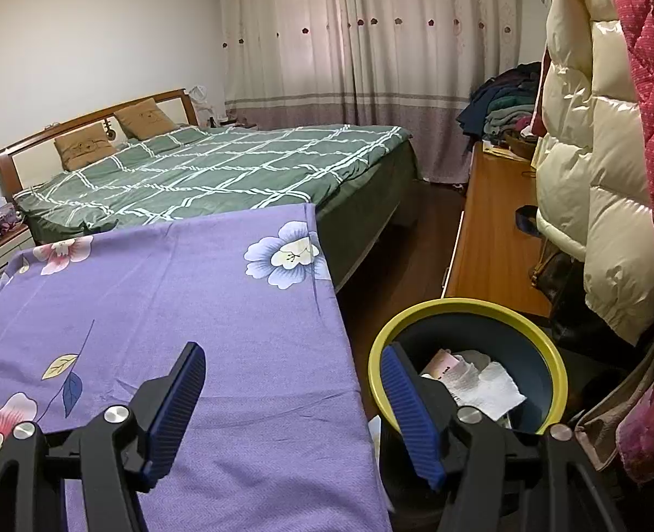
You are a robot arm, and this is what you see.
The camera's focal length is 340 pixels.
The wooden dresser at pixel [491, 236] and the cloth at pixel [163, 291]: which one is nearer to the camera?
The cloth

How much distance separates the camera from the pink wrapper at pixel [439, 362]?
0.42 m

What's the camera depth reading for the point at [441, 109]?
2.49 m

